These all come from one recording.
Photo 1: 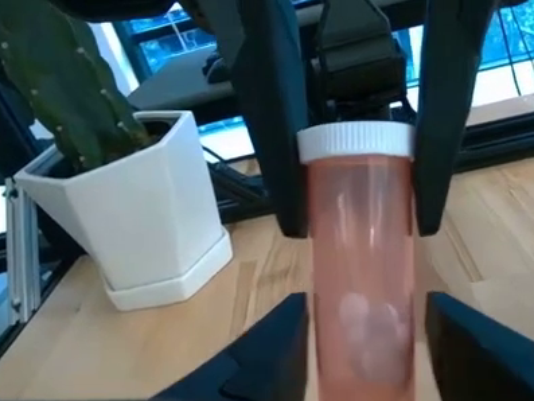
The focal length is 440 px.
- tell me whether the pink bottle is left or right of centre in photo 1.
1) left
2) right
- 2
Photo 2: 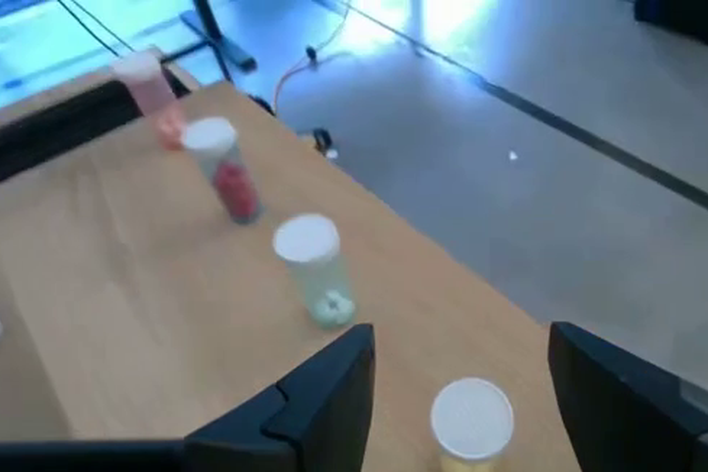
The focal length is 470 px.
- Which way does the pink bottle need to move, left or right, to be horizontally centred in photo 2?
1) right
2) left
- 1
